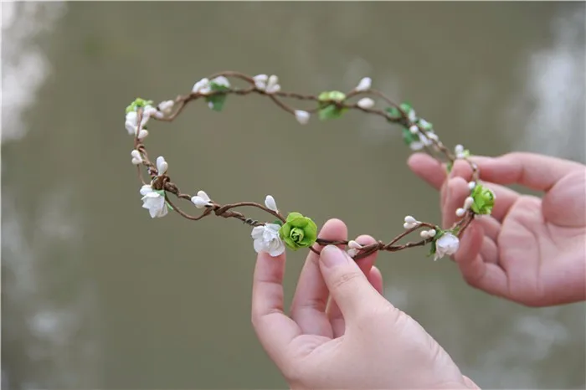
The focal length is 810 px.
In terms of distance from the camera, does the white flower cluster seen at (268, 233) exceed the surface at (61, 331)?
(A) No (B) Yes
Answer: A
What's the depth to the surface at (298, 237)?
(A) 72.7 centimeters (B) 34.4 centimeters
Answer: B
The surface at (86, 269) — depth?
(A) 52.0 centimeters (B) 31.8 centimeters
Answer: A
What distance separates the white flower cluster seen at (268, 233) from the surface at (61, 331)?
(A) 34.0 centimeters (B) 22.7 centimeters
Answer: B
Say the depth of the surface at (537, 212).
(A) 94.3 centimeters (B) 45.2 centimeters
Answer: B
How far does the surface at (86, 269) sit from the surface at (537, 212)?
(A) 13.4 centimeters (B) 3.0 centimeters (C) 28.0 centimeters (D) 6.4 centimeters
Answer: C
